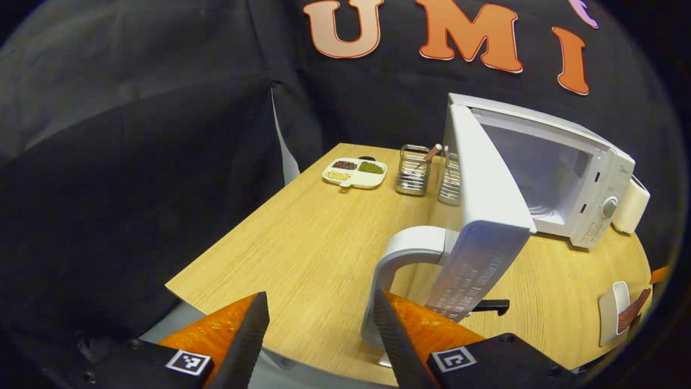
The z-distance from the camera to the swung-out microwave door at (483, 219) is 8.7 centimeters.
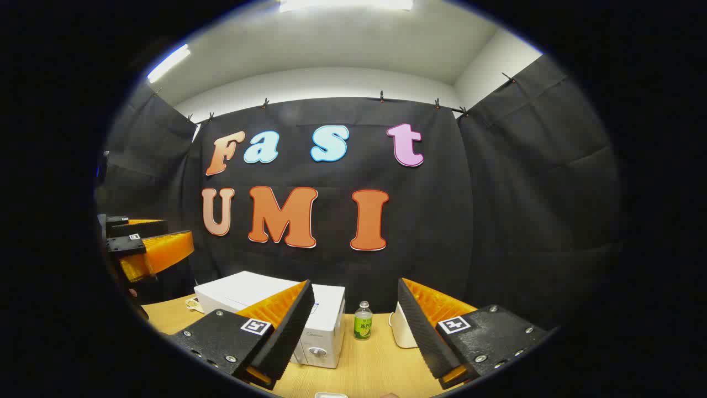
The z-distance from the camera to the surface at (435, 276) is 69.6 centimeters.
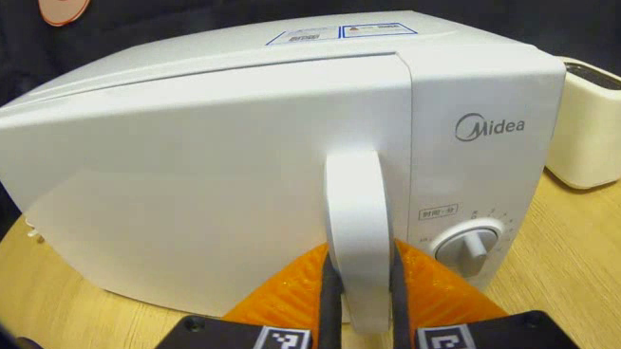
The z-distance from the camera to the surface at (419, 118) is 9.6 centimeters.
